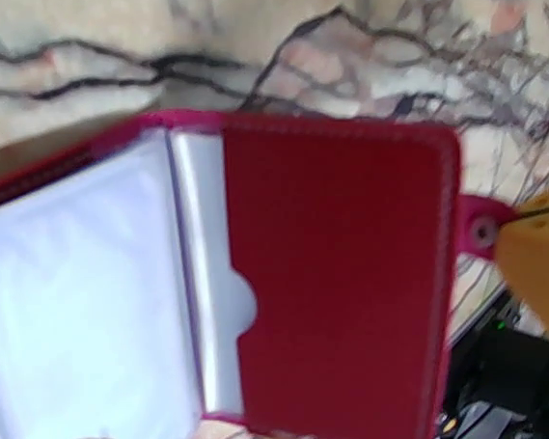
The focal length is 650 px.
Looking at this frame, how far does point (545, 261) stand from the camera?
0.163 m

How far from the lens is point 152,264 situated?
0.519 feet

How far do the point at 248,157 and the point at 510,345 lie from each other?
37.0 cm

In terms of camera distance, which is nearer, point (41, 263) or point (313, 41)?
point (41, 263)

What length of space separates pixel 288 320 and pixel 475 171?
24.2 cm

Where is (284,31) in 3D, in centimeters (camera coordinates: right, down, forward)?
(0.4, -5.8, 19.4)

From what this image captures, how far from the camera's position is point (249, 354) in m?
0.180

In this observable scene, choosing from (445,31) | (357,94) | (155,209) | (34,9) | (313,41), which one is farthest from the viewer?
(445,31)

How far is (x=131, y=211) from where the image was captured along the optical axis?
0.149m

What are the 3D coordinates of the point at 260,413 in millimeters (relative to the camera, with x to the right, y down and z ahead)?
(-3, 59, 188)

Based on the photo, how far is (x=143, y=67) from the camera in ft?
0.504

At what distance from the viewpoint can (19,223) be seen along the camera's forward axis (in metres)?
0.124

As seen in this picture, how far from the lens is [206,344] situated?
0.179 m

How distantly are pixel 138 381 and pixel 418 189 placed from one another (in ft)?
0.282

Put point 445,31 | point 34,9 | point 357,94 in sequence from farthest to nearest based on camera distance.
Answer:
point 445,31 → point 357,94 → point 34,9

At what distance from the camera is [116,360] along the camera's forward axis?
0.155m

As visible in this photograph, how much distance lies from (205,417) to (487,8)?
27.0cm

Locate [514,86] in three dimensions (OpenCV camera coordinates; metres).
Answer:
(0.166, -0.085, 0.410)

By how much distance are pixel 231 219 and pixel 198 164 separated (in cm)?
1.7

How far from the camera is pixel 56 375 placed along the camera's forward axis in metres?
0.140

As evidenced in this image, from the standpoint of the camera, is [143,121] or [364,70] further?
[364,70]

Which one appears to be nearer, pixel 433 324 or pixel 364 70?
pixel 433 324
